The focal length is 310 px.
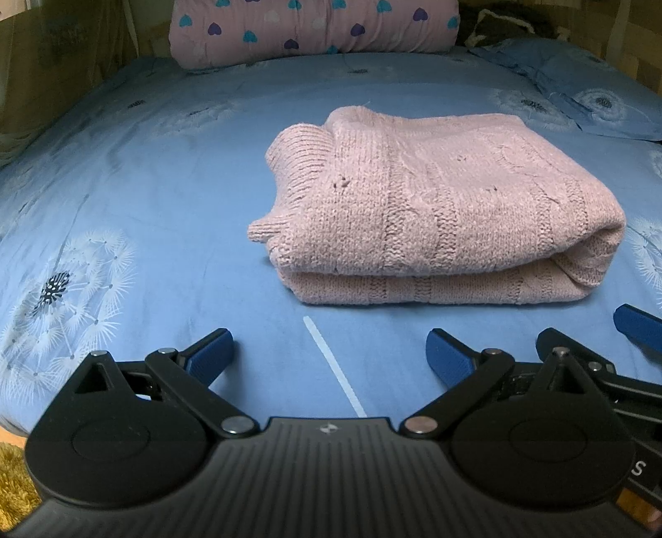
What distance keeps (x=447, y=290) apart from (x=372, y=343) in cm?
4.9

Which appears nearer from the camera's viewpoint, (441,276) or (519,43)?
(441,276)

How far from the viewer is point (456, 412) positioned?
65 millimetres

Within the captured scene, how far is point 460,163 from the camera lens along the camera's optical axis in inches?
6.52

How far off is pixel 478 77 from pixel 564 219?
0.633 meters

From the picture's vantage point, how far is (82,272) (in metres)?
0.209

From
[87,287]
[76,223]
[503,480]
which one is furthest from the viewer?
[76,223]

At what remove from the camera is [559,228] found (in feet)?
0.397

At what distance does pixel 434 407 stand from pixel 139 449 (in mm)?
68

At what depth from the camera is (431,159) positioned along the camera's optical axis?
168 mm

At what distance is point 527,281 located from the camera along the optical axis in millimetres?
149

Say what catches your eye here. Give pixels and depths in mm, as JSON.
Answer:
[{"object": "thin white strip", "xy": [335, 367], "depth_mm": 149}, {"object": "pink knitted sweater", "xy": [435, 207], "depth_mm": 134}, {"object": "bare blue sheet", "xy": [165, 186], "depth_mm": 299}]

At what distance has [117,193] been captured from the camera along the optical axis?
0.311 metres

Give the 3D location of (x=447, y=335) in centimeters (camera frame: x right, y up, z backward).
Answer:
(5.1, -2.9, -12.8)

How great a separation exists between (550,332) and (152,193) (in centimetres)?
36.7

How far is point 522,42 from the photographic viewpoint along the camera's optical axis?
634 mm

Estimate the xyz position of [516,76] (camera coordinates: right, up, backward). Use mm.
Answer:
(487, 502, -590)

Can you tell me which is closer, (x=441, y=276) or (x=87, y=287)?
(x=441, y=276)
